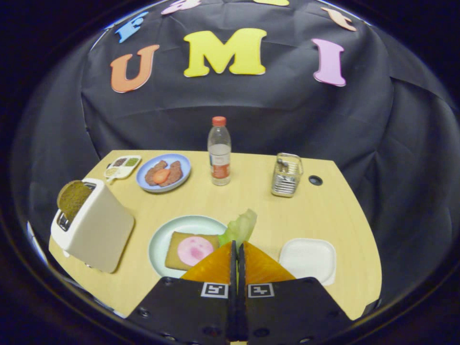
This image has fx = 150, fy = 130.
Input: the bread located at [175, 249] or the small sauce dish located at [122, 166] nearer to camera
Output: the bread
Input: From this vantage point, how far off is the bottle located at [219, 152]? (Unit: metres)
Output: 0.40 metres
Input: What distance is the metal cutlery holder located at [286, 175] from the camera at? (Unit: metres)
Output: 0.40 metres
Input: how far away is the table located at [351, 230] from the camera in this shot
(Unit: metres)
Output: 0.32 metres
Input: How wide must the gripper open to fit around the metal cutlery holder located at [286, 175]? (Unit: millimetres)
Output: 76 millimetres
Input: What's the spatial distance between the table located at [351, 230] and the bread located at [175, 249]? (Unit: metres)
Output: 0.46 metres
